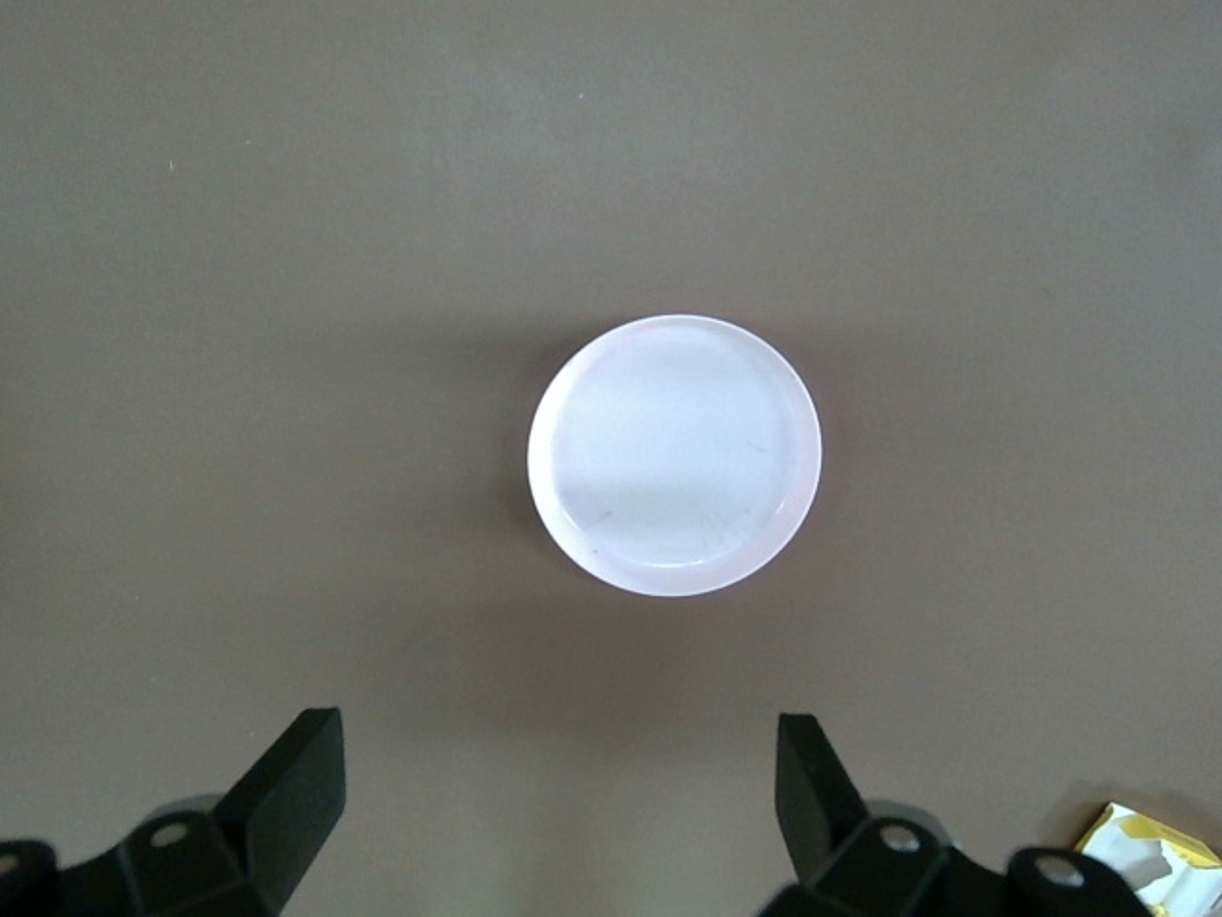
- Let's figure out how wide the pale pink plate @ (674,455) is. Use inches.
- Close to 7.3 in.
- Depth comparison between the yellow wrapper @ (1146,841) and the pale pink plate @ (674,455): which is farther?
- The yellow wrapper sits farther back.
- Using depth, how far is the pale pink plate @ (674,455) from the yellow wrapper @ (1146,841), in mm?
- The distance is about 487 mm.
